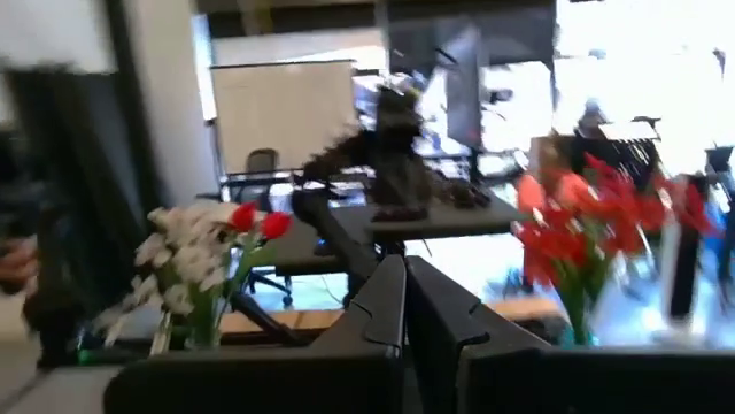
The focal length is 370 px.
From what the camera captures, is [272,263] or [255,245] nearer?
[255,245]

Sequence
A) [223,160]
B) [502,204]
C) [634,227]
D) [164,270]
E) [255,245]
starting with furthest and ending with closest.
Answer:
[223,160], [502,204], [255,245], [164,270], [634,227]

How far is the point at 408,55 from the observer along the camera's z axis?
3431mm

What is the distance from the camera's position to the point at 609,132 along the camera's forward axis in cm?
213.8

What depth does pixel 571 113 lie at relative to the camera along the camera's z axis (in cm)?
345.2

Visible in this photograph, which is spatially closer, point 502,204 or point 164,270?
point 164,270

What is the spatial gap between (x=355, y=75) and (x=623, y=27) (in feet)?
8.094

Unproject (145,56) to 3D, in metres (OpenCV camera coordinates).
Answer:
(-1.867, -1.221, 2.990)

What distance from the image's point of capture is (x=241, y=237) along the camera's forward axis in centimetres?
53.4

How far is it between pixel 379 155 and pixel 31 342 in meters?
0.785

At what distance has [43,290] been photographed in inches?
26.31

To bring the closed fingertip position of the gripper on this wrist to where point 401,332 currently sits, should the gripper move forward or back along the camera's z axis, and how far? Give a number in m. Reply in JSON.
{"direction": "back", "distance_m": 0.045}

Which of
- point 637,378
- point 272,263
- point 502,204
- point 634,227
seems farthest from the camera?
point 502,204

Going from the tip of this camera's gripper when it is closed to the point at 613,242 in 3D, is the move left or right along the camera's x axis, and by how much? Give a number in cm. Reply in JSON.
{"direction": "right", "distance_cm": 24.3}

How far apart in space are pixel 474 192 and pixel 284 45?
2.813m

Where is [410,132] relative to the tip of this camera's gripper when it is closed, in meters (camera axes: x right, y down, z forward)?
(0.037, -0.119, 0.392)

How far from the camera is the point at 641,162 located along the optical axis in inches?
83.51

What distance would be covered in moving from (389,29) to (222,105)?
1.635 metres

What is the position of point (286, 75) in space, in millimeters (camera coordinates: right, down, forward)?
(-728, -1085, 3046)

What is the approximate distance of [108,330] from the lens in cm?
78.4

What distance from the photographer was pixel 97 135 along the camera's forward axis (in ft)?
8.433

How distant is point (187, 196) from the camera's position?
10.469ft

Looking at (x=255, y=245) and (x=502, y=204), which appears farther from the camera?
(x=502, y=204)

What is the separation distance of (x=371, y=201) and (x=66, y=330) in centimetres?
68.2

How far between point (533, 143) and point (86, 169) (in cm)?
307.5

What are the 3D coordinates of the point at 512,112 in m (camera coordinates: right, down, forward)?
(1.284, -0.891, 3.468)

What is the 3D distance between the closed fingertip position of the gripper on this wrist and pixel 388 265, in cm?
1.6
